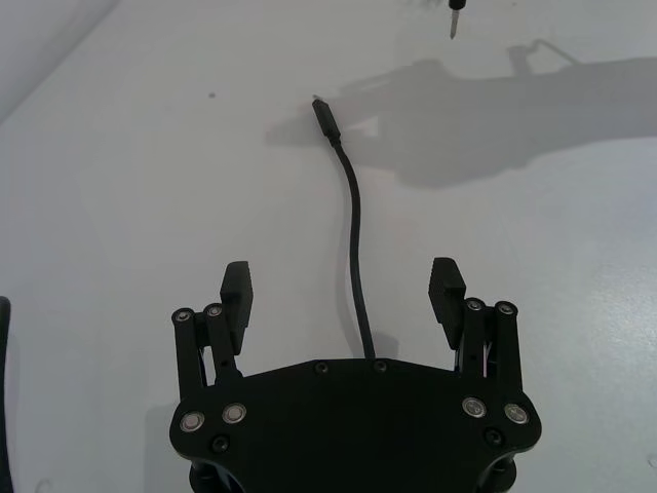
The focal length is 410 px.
Query: Tell me if the surface at column 168, row 244 is beyond 20 in from the camera.
Result: no
Query: Camera distance of the surface at column 68, row 150 (inches)? No need to be exact. Number only.
Result: 12
Query: In this picture, how far from the camera is the surface at column 179, row 119 (inches)? No need to be exact. Number only.
Result: 12
Query: Which is farther out, the surface at column 473, row 409 or the surface at column 150, row 228?
Result: surface at column 150, row 228
Query: Please determine how far apart the surface at column 179, row 119 and the surface at column 168, row 244 are. I need it in inches. No need to be exact. Number only.
Result: 4
Query: How far into the scene is the surface at column 620, row 209, counting from the camera (inches)? No need to be exact. Number only.
Result: 9
